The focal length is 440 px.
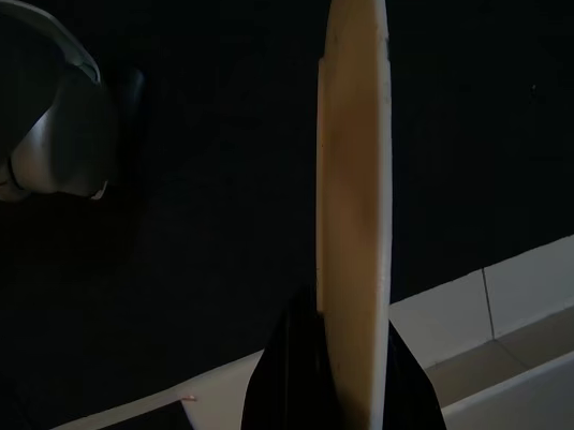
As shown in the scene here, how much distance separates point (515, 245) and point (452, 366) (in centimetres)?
23.1

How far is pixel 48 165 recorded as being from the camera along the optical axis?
256 millimetres

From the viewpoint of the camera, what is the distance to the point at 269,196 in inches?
24.14

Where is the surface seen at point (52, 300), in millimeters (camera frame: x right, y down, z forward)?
(-332, 121, 609)

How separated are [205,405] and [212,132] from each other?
1.418 ft

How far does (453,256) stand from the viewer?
691 mm

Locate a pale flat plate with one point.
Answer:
[353, 180]

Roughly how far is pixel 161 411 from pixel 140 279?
228 millimetres

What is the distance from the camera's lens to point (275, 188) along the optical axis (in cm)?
61.1

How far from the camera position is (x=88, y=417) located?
664 millimetres

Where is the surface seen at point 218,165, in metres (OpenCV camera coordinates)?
(-0.094, -0.067, 0.593)

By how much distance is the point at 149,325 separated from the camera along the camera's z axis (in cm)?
63.7

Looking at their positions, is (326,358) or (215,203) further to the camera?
(215,203)

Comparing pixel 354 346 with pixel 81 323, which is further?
pixel 81 323

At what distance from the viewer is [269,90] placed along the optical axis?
0.578 m

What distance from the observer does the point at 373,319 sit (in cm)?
6.2

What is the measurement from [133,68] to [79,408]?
509 millimetres
